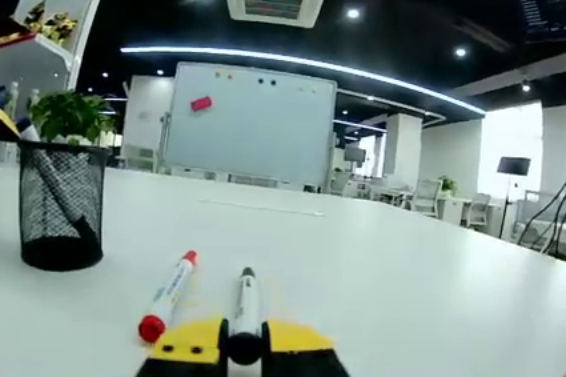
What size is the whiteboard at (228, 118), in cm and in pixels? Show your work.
Real span ~ 88.0 cm
Edge pixels: (171, 111), (332, 133)
Span in pixels = sqrt((332 - 171)**2 + (133 - 111)**2) = 162 px
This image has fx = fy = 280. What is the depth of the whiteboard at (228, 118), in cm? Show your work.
Depth = focal length * real span / span in pixels = 280 * 88.0 / 162 = 152.1 cm
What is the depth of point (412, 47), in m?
3.266
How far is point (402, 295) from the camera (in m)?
0.210
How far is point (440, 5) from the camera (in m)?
2.192
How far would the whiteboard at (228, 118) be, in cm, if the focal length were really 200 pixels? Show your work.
Depth = focal length * real span / span in pixels = 200 * 88.0 / 162 = 108.6 cm
